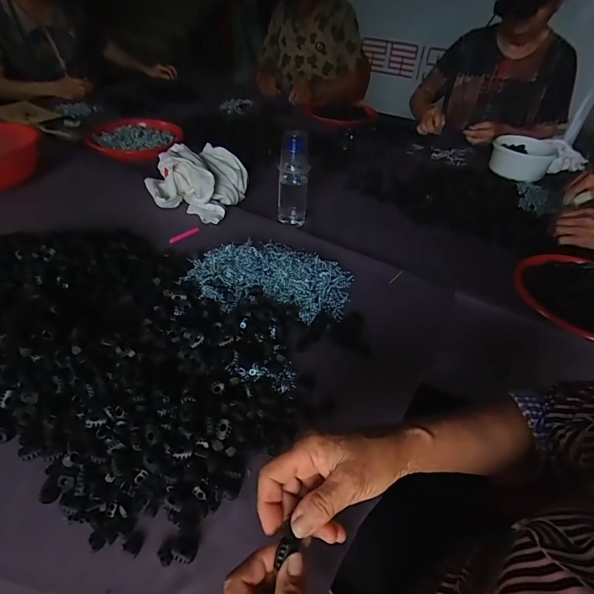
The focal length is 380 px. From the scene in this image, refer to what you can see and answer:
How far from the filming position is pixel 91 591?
0.319m

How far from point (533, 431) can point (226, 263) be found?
47.5 centimetres

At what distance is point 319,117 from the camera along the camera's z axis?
1317 millimetres

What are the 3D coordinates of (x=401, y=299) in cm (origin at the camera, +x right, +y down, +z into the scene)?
(18.2, 0.5, 66.1)

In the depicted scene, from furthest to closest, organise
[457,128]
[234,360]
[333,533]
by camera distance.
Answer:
[457,128] → [234,360] → [333,533]

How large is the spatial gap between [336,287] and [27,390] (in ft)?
1.444

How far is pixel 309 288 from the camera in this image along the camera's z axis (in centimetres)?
60.9

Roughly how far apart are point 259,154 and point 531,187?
73.9 centimetres

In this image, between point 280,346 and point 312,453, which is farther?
point 280,346

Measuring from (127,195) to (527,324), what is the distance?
2.687 feet

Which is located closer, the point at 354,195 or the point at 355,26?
the point at 354,195

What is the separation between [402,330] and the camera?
0.680m

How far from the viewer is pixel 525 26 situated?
104.2 cm

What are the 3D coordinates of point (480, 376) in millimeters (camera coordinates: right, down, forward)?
(335, 145, 691)

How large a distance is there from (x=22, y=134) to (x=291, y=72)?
1140mm

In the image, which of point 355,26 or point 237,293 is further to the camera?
point 355,26

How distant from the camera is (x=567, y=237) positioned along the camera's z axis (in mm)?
728

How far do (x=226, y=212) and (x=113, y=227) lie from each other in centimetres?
22.2

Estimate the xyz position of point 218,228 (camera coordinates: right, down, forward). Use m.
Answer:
(-0.155, -0.135, 0.744)

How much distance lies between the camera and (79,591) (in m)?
0.319

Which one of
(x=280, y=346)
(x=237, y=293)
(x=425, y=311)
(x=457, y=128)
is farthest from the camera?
(x=457, y=128)

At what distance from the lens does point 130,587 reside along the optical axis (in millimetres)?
322

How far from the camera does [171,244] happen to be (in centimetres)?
69.2
